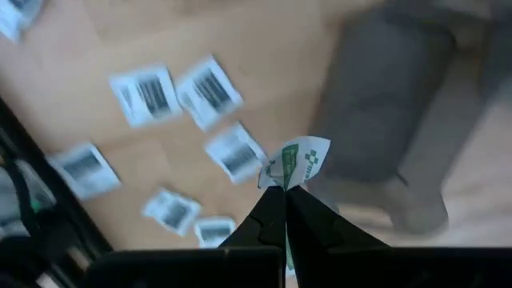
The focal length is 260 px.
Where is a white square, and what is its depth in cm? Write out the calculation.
Pixel: (142, 88)
Edges: (136, 70), (155, 123)
Span in pixels = √((155 - 136)² + (123 - 70)²) = 56 px
Actual span ≈ 5.2 cm
Depth = focal length · actual span / span in pixels = 260 · 5.2 / 56 = 24.1 cm
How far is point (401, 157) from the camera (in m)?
0.300
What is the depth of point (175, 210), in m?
0.304
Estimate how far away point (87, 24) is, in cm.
22.2
